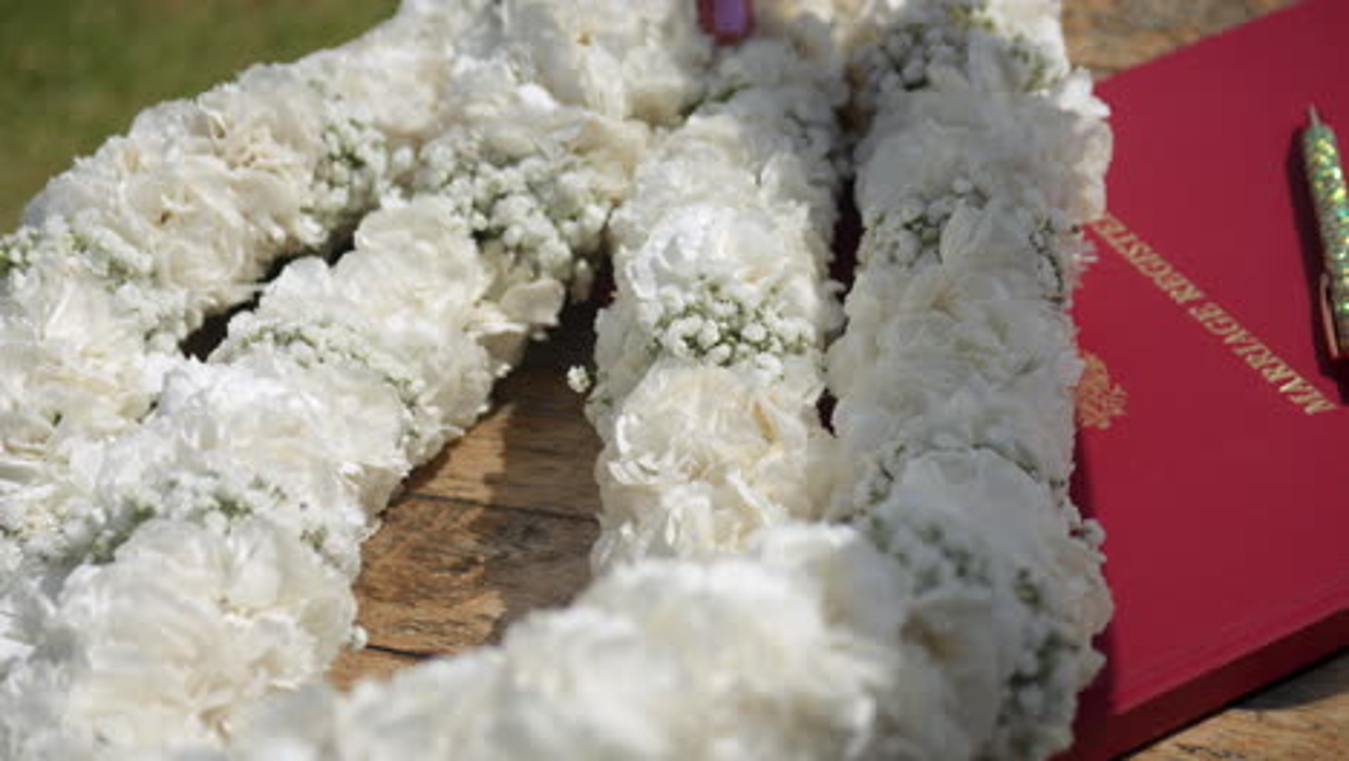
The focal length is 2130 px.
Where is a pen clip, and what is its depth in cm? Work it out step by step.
Location: (1330, 321)
Edges: (1321, 275), (1338, 358)
Apparent span = sqrt((1338 - 1321)^2 + (358 - 275)^2) = 85 px
Actual span: about 3.3 cm
Distance = focal length * actual span / apparent span = 2130 * 3.3 / 85 = 82.7 cm
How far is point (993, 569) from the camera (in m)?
0.658
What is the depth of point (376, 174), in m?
0.900
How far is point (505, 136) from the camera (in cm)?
87.4
